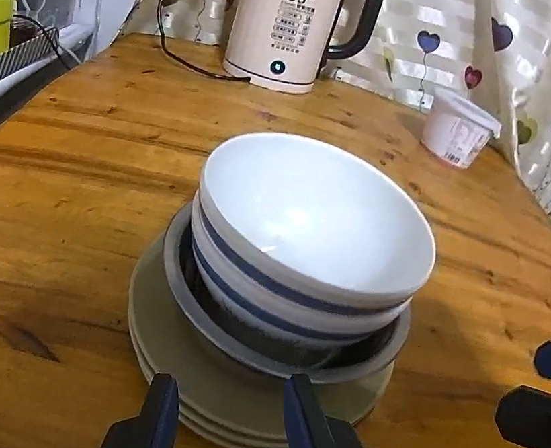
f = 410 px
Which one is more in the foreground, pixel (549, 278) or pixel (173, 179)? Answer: pixel (173, 179)
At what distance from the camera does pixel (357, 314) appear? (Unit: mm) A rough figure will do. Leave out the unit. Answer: 152
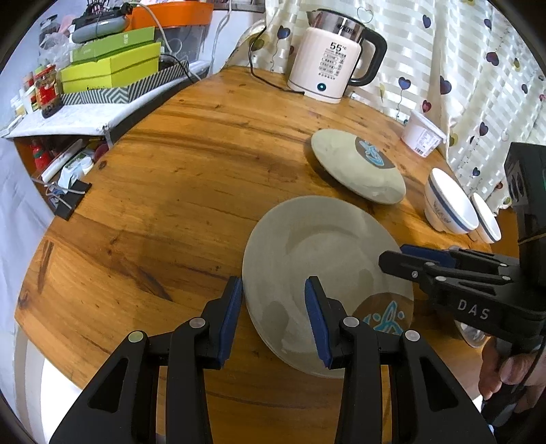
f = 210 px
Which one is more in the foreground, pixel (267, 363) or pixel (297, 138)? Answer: pixel (267, 363)
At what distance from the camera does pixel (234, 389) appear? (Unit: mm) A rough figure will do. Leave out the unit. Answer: 108
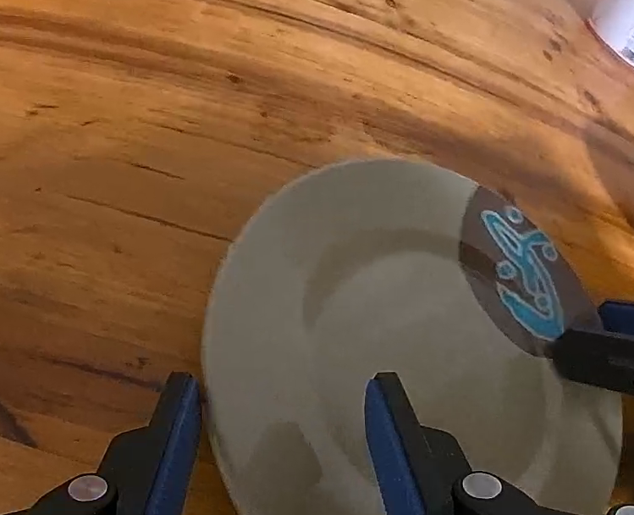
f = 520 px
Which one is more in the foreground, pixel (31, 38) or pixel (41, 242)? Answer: pixel (41, 242)
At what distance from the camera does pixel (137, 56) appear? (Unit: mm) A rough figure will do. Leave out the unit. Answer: 221
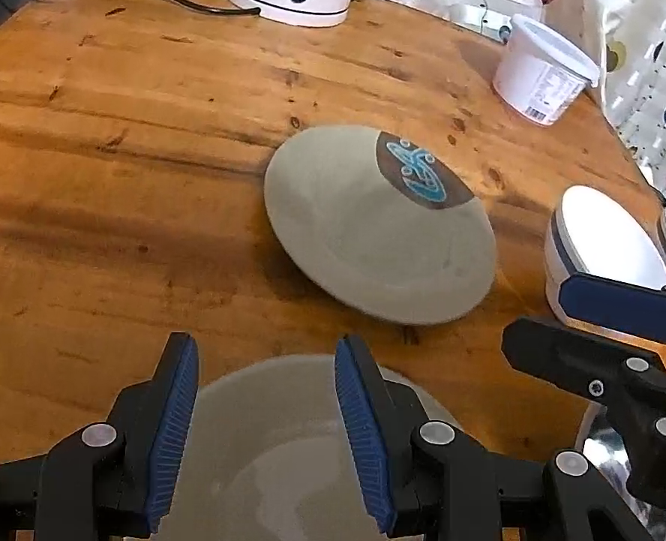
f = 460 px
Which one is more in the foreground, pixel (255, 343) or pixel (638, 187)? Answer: pixel (255, 343)
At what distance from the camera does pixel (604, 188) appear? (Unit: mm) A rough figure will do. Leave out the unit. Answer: 444
